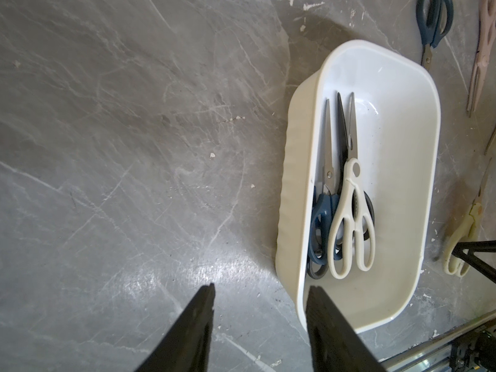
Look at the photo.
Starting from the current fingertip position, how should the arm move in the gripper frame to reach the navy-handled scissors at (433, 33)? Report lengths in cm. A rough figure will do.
In gripper coordinates, the offset from the fingertips to the navy-handled scissors at (433, 33) is 24 centimeters right, 13 centimeters up and 28 centimeters forward.

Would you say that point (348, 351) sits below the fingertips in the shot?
Yes.

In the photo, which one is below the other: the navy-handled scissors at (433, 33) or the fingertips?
In the photo, the fingertips are below the navy-handled scissors at (433, 33).

